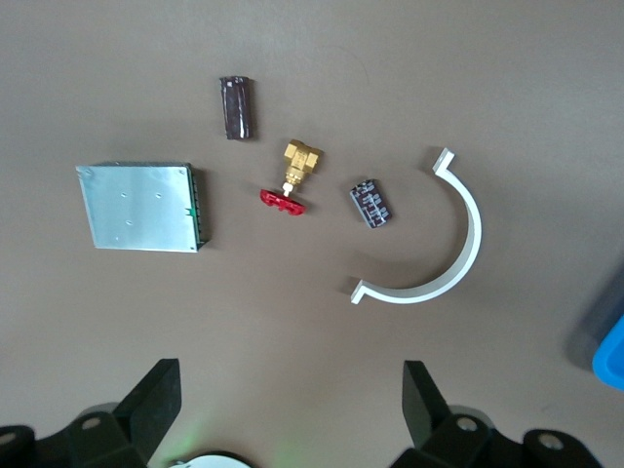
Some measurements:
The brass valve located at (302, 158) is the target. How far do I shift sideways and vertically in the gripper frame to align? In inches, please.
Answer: Go 0.1 inches left and 4.9 inches up.
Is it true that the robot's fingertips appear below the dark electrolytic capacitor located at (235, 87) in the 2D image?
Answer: Yes.
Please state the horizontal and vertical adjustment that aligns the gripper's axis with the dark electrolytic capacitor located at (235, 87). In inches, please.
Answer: You'd move 2.8 inches left and 7.7 inches up.
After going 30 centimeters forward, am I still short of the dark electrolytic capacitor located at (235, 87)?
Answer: no
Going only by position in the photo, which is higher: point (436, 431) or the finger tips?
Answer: In the photo, the finger tips appear higher than point (436, 431).
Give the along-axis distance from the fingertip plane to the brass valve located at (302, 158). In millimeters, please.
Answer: 242 millimeters ahead.
